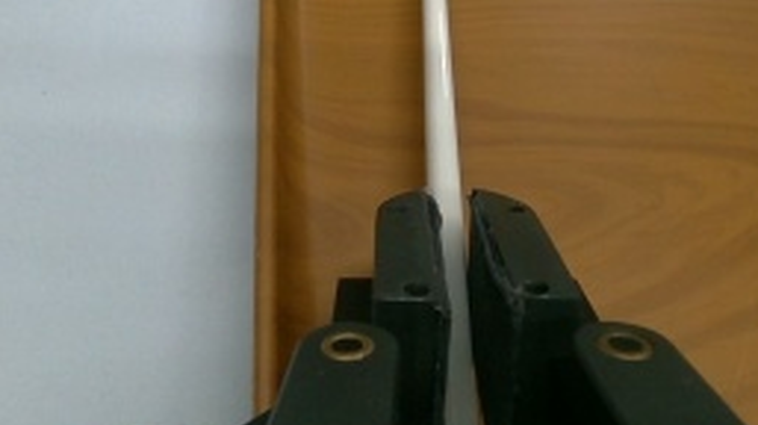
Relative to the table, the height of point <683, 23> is 0.000 m.
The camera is 0.105 m above the table.
